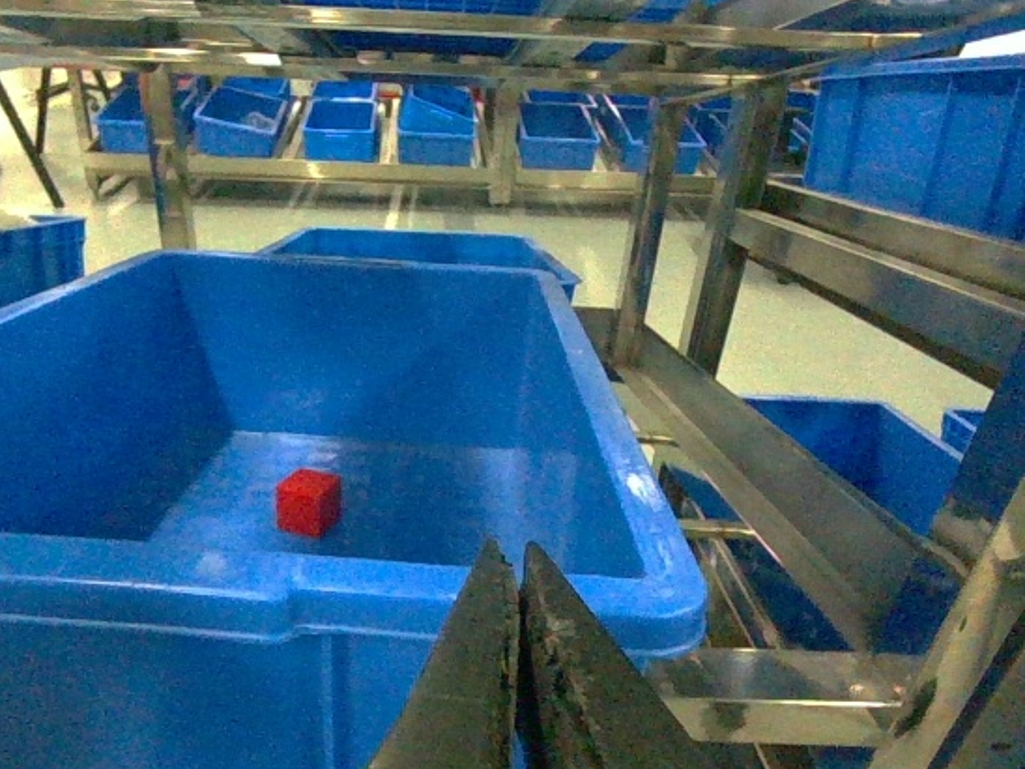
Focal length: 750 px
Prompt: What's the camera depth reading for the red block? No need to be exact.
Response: 53 centimeters

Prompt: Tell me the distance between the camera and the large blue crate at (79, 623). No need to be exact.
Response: 20 centimeters

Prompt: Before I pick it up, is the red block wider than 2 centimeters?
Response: Yes

